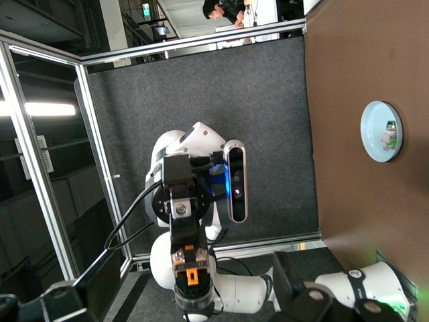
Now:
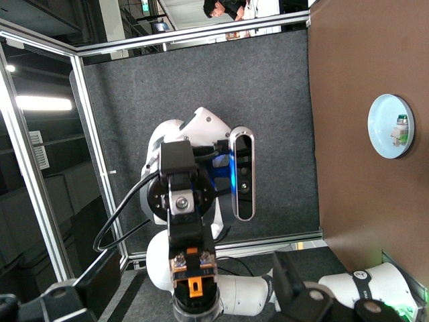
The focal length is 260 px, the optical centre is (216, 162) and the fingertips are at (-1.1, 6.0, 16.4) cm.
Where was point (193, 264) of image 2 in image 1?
[190, 257]
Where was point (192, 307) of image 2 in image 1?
[190, 294]
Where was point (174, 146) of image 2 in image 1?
[174, 160]
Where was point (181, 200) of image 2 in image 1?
[180, 207]
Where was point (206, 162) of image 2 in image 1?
[203, 171]
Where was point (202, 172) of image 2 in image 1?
[199, 181]
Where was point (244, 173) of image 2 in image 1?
[237, 180]
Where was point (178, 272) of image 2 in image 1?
[178, 264]
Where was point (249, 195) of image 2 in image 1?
[241, 200]
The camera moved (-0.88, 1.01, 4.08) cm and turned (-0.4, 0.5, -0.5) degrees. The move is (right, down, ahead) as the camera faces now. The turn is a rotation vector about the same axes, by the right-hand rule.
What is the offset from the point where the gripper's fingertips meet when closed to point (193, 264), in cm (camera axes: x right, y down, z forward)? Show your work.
In image 1: (190, 257)
Lens distortion: small
Corrected for the turn = (190, 257) rotated by (0.4, -0.5, 0.5) degrees = (187, 255)
Parallax in y = 255 - 264 = -9 px, too small to triangulate
Estimated depth ≈ 18.4 cm
Right of the camera = (x - centre x) · depth / focal length = (193 - 216) · 18.4 / 260 = -1.6 cm
Down from the camera = (y - centre y) · depth / focal length = (264 - 162) · 18.4 / 260 = 7.2 cm
Offset = (right, down, depth) - fingertips = (-1.6, 7.2, 18.4) - (-1.1, 6.0, 16.4) = (-0.5, 1.2, 2.0) cm
Would closing now pinch that exact spot? no
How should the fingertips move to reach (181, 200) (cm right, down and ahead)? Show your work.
In image 1: (180, 207)
Lens distortion: small
Corrected for the turn = (180, 207) rotated by (0.4, -0.5, 0.5) degrees = (177, 205)
Parallax in y = 205 - 200 = 5 px, too small to triangulate
Estimated depth ≈ 19.4 cm
Right of the camera = (x - centre x) · depth / focal length = (181 - 216) · 19.4 / 260 = -2.6 cm
Down from the camera = (y - centre y) · depth / focal length = (200 - 162) · 19.4 / 260 = 2.8 cm
Offset = (right, down, depth) - fingertips = (-2.6, 2.8, 19.4) - (-1.1, 6.0, 16.4) = (-1.5, -3.2, 3.0) cm
Would closing now pinch that exact spot? no
